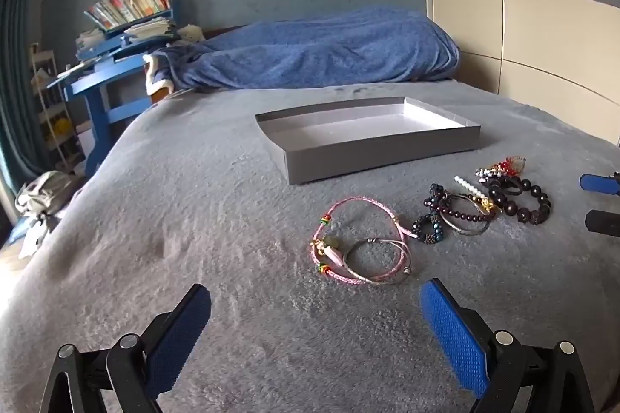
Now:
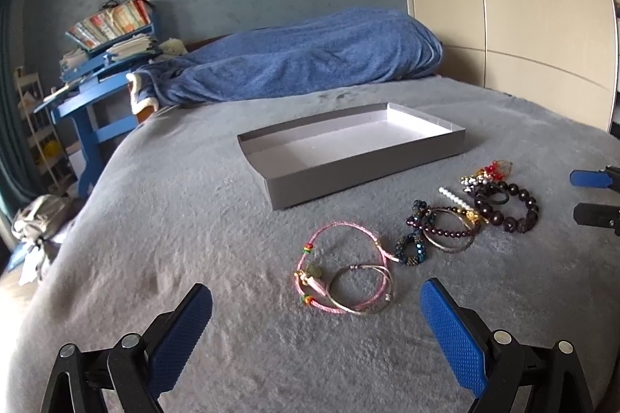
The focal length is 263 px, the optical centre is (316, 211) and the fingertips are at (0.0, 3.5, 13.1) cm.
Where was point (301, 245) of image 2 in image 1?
[318, 217]
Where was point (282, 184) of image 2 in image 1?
[301, 158]
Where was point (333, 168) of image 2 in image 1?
[353, 147]
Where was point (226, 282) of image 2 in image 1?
[238, 249]
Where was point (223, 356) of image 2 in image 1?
[230, 321]
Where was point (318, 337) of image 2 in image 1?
[334, 306]
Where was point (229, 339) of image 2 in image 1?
[238, 304]
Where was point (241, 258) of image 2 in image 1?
[255, 227]
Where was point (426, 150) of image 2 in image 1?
[443, 141]
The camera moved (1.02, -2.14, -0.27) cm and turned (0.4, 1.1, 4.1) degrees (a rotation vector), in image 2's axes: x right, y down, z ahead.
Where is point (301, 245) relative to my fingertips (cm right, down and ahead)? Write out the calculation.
Match in image 1: (318, 217)
Lens distortion: small
Corrected for the turn = (318, 217) rotated by (-0.4, -1.1, -4.1) degrees = (313, 219)
Parallax in y = 219 - 245 = -26 px
Pixels from centre = 219 - 211 = 8 px
Depth = (focal length * move down - pixels from centre * move ahead) / parallax = (263 * (-2.14) - 8 * (-0.27)) / (-26) = (-562.82 - (-2.16)) / (-26) = -560.66 / (-26) = 21.6 cm
Right of the camera = (x - centre x) * depth / focal length = (301 - 316) * 21.6 / 263 = -1.2 cm
Down from the camera = (y - centre y) * depth / focal length = (245 - 211) * 21.6 / 263 = 2.8 cm
From the fingertips = (right, down, depth) - fingertips = (-1.2, 2.8, 21.6) - (0.0, 3.5, 13.1) = (-1.2, -0.7, 8.5) cm
Would closing now pinch that exact spot? no
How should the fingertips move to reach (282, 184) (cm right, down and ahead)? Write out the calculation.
Match in image 1: (301, 158)
Lens distortion: small
Corrected for the turn = (301, 158) rotated by (-0.4, -1.1, -4.1) degrees = (292, 161)
Parallax in y = 161 - 184 = -23 px
Pixels from centre = 161 - 211 = -50 px
Depth = (focal length * move down - pixels from centre * move ahead) / parallax = (263 * (-2.14) - (-50) * (-0.27)) / (-23) = (-562.82 - 13.5) / (-23) = -576.32 / (-23) = 25.1 cm
Right of the camera: about -3.3 cm
Down from the camera: about -2.7 cm
From the fingertips = (right, down, depth) - fingertips = (-3.3, -2.7, 25.1) - (0.0, 3.5, 13.1) = (-3.3, -6.2, 12.0) cm
Would closing now pinch that exact spot? no
